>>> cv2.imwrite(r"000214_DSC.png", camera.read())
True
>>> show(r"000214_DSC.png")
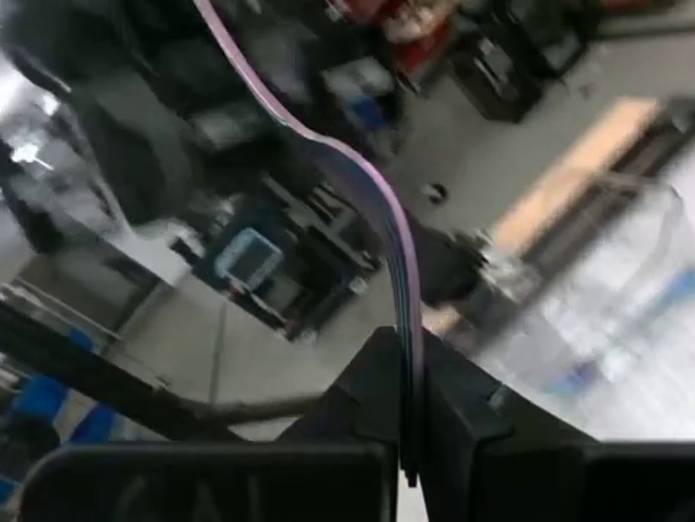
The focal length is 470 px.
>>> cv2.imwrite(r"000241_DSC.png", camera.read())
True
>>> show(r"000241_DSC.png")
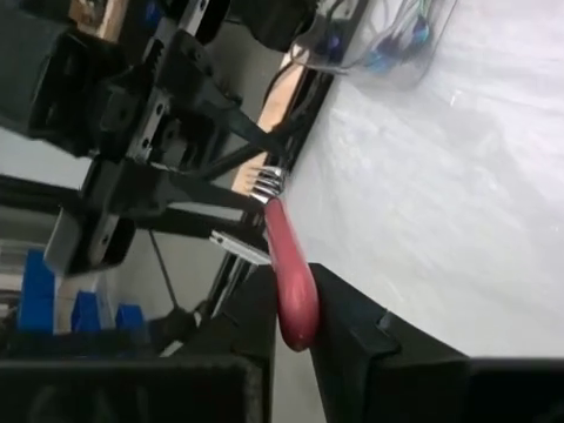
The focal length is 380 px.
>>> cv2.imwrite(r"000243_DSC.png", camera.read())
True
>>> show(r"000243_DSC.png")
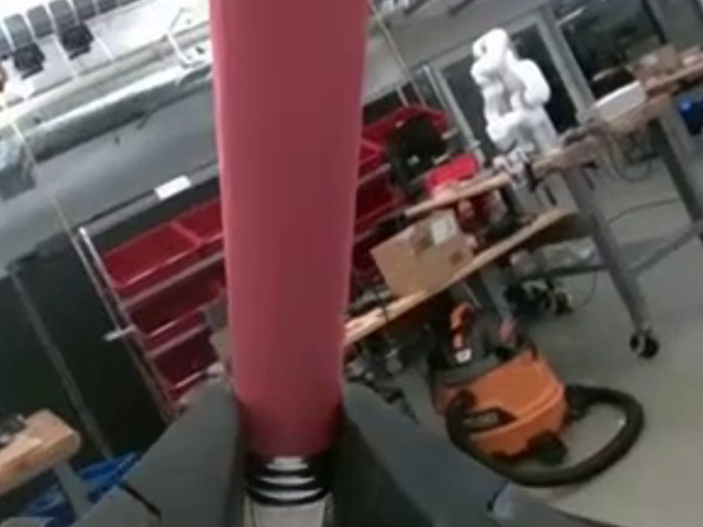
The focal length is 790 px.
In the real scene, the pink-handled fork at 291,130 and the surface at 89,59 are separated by 16.0 ft, point to point.
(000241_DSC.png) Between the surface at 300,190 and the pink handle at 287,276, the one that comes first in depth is the pink handle at 287,276.
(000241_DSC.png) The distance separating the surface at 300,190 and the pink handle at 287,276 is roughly 1.8 ft.
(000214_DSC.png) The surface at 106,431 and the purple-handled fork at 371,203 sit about 13.6 ft from each other.
